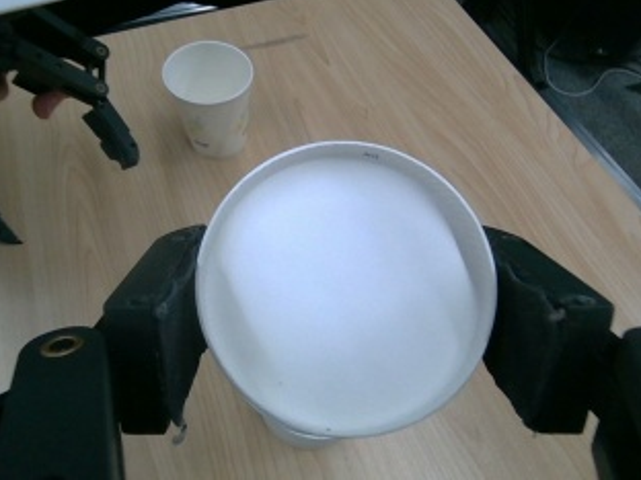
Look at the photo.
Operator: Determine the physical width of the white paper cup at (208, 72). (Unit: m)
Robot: 0.055 metres
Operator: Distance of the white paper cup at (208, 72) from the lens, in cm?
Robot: 39.4 centimetres
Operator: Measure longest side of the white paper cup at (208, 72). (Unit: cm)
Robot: 9.5 centimetres
